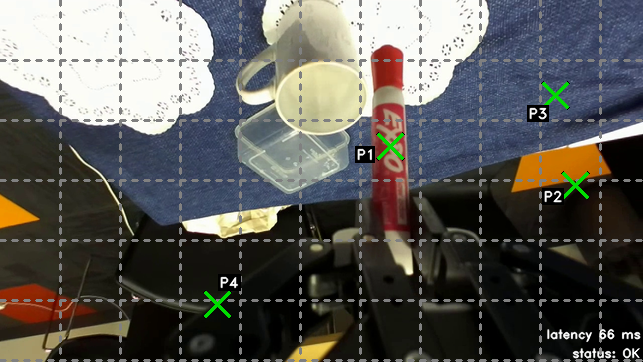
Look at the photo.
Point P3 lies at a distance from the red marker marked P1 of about eighteen inches.
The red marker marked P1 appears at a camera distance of seven inches.
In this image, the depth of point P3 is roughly twenty inches.
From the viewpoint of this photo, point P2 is seventy-five inches away.
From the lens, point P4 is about four inches away.
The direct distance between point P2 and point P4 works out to eighty-nine inches.
